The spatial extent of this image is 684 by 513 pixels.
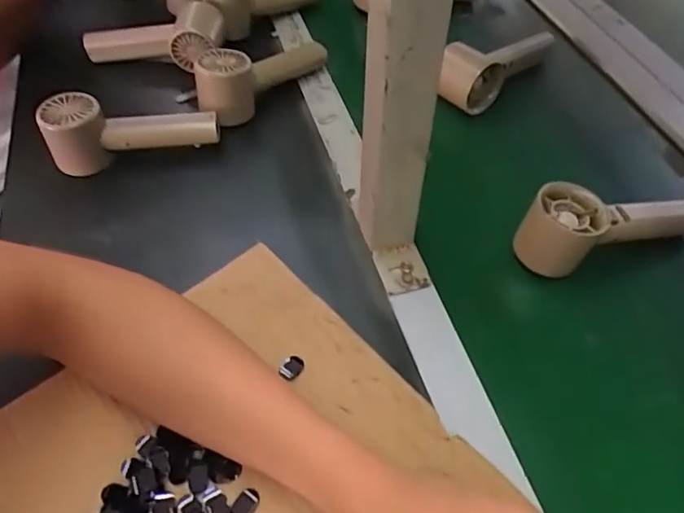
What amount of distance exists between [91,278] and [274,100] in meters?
0.310

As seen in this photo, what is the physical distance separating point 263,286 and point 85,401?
15.1 cm

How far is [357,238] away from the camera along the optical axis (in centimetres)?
48.2

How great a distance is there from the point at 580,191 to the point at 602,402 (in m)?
0.175

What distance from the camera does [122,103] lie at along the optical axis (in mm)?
681

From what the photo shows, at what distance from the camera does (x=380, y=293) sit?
451 millimetres

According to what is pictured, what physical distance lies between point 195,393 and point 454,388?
0.222 metres

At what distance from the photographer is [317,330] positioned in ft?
1.411

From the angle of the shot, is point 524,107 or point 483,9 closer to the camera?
point 524,107

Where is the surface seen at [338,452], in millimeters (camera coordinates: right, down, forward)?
(-2, 108, 313)

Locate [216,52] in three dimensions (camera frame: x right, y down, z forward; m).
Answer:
(-0.127, -0.207, 0.578)

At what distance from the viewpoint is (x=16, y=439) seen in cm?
38.2

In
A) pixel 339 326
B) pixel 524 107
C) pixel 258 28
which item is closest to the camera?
pixel 339 326

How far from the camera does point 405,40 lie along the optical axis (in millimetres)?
327

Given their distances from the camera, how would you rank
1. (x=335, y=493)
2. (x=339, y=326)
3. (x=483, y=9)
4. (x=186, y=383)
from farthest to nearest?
1. (x=483, y=9)
2. (x=339, y=326)
3. (x=186, y=383)
4. (x=335, y=493)

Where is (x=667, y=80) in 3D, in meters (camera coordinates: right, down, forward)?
(0.420, -0.227, 0.736)

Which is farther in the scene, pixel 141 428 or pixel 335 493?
pixel 141 428

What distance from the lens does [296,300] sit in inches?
17.59

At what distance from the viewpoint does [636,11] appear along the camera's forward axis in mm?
896

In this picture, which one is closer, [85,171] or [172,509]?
[172,509]

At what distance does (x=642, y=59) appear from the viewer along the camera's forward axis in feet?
2.409

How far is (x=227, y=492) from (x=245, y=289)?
0.156 meters

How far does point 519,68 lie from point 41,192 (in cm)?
52.1
